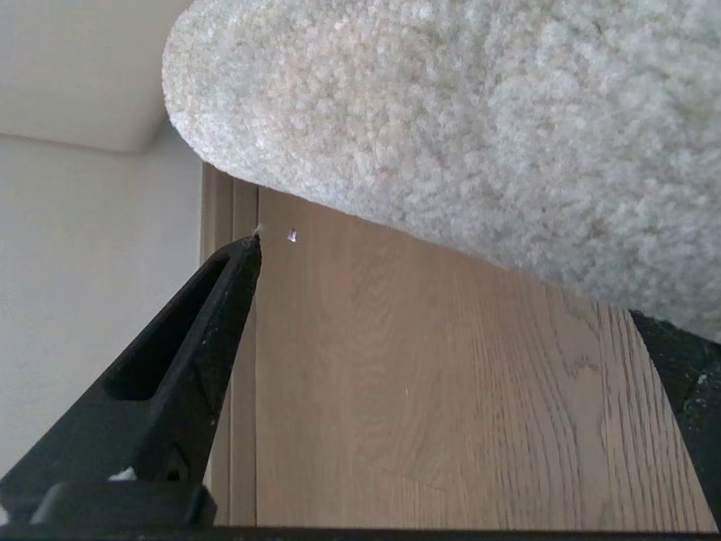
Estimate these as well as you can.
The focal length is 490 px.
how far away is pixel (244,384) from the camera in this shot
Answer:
I'd estimate 67.1 centimeters.
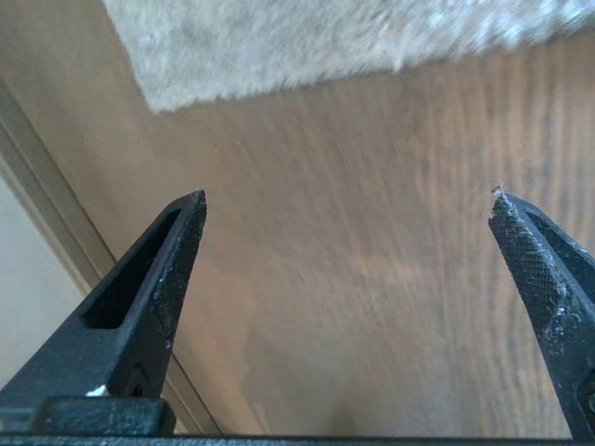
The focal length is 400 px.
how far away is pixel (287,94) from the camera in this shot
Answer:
I'd estimate 23.9 centimeters.
